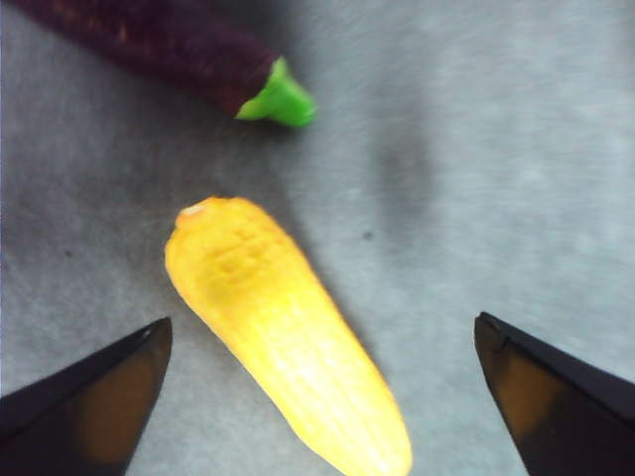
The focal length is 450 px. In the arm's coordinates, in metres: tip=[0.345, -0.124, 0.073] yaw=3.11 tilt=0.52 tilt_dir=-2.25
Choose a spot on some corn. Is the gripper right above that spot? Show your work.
Corn: pixel (284, 338)
Spot straight below the gripper: (302, 320)
Offset right in the picture ≈ -0.006 m
Offset up in the picture ≈ -0.006 m
Picture right, in the arm's axes = (cos(yaw), sin(yaw)) = (cos(3.11), sin(3.11)) = (-1.000, 0.032)
Picture up, in the arm's axes = (-sin(yaw), cos(yaw)) = (-0.032, -1.000)
Move = offset right × picture right + offset up × picture up = -0.006 × (-1.000, 0.032) + (-0.006) × (-0.032, -1.000) = (0.006, 0.006) m
New position = tip + move = (0.345, -0.124) + (0.006, 0.006) = (0.351, -0.118) m
Length of the move = √(0.006² + 0.006²) = 0.008 m
Lined up (within 0.02 m)? 0.008 < 0.02, so yes
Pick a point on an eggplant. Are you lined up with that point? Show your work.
Eggplant: pixel (158, 44)
Spot straight below the gripper: (302, 320)
Offset right in the picture ≈ -0.047 m
Offset up in the picture ≈ 0.095 m
Picture right, in the arm's axes = (cos(yaw), sin(yaw)) = (cos(3.11), sin(3.11)) = (-1.000, 0.032)
Picture up, in the arm's axes = (-sin(yaw), cos(yaw)) = (-0.032, -1.000)
Move = offset right × picture right + offset up × picture up = -0.047 × (-1.000, 0.032) + 0.095 × (-0.032, -1.000) = (0.044, -0.097) m
New position = tip + move = (0.345, -0.124) + (0.044, -0.097) = (0.389, -0.221) m
Length of the move = √(0.044² + (-0.097)²) = 0.107 m
Lined up (within 0.02 m)? 0.107 ≥ 0.02, so no
